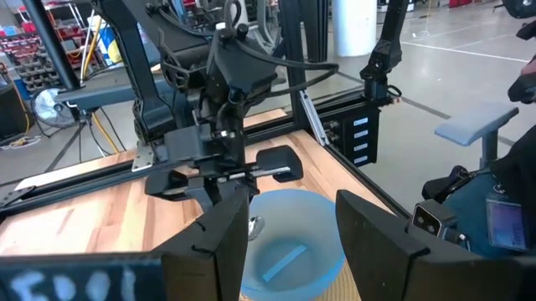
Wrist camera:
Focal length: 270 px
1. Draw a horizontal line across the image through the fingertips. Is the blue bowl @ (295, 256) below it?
Yep
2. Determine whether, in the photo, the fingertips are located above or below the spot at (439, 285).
Above
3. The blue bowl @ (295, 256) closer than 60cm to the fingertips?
Yep
